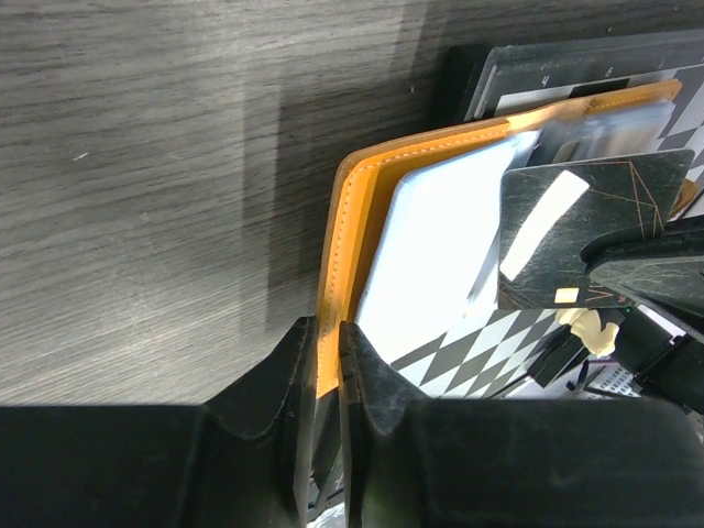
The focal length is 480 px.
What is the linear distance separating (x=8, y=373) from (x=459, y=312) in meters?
0.159

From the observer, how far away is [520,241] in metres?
0.179

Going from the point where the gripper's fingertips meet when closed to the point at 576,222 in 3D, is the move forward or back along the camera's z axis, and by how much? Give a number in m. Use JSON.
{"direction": "forward", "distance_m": 0.023}

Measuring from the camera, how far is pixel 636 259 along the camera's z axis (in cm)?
17.2

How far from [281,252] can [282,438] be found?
98mm

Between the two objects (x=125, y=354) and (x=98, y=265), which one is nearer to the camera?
(x=98, y=265)

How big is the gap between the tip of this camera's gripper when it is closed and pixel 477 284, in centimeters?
7.7

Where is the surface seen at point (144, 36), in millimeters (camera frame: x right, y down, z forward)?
(-41, -44, 91)

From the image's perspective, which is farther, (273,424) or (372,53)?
(372,53)

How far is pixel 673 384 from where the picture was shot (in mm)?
498

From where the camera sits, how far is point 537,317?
0.324 metres

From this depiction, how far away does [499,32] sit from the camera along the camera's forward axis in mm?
149

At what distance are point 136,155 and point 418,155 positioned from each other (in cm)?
6.9

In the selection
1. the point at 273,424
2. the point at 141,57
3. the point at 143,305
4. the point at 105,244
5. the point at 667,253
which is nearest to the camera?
the point at 273,424

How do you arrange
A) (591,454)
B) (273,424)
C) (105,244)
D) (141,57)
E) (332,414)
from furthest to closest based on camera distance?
(332,414) → (105,244) → (141,57) → (273,424) → (591,454)

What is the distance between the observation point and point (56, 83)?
8.7 cm

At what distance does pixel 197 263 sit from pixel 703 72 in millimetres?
224

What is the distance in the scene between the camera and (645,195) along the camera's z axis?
164 mm

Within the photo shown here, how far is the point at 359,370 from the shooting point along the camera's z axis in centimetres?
9.6

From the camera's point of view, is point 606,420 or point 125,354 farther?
point 125,354

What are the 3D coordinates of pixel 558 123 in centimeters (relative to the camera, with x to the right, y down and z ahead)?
(6.6, -4.5, 15.4)

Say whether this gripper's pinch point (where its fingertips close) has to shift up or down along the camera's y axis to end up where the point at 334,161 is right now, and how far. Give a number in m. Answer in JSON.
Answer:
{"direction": "up", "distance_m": 0.050}

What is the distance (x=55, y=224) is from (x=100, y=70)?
0.122 feet

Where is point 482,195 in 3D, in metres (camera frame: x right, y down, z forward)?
(0.041, -0.022, 0.151)

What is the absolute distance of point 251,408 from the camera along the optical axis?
0.247ft

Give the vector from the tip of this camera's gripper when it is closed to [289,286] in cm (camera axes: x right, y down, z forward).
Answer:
(-1.4, -1.1, 2.5)

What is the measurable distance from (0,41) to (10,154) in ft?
0.072
